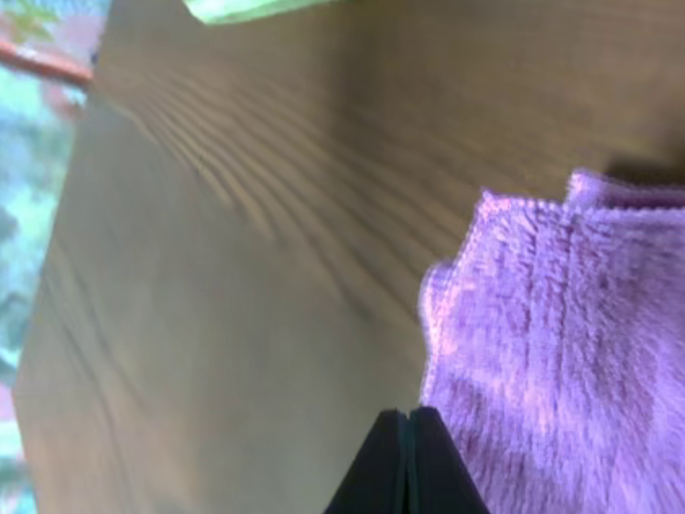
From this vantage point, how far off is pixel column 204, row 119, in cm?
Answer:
41.6 cm.
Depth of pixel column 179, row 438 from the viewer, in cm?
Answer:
38.3 cm.
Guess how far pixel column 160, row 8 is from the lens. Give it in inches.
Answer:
20.8 in.
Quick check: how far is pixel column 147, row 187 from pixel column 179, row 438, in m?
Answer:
0.226 m.
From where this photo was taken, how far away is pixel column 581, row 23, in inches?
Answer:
7.1 in.
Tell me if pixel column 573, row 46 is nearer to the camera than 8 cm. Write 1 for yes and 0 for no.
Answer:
0
